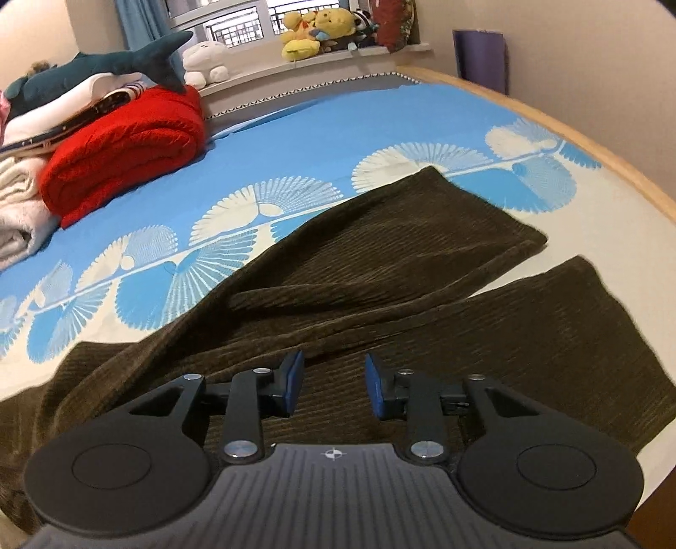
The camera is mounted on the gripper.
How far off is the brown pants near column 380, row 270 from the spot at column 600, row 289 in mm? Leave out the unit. 266
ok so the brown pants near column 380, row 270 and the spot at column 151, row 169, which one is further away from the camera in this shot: spot at column 151, row 169
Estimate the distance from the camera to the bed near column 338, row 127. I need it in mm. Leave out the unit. 743
